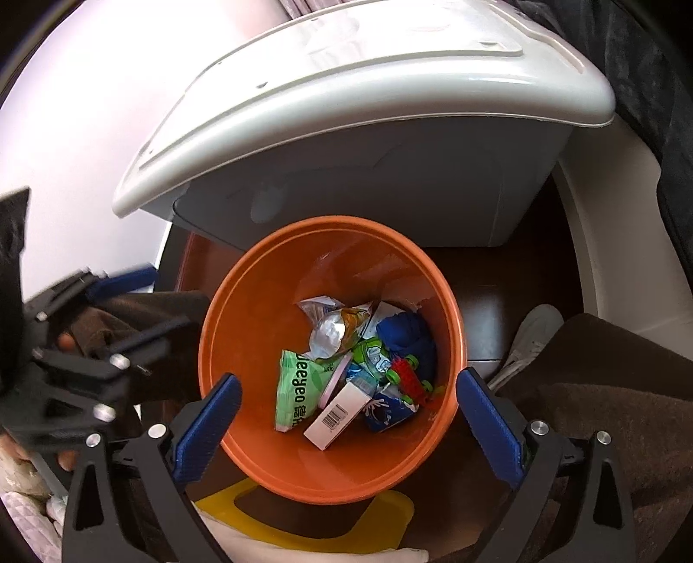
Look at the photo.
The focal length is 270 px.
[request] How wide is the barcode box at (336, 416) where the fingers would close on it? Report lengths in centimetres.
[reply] around 3.1 cm
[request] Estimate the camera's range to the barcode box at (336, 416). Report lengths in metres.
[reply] around 0.272 m
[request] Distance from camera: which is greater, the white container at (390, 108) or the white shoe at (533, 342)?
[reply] the white shoe
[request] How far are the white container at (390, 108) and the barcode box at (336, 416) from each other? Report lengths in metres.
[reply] around 0.287 m
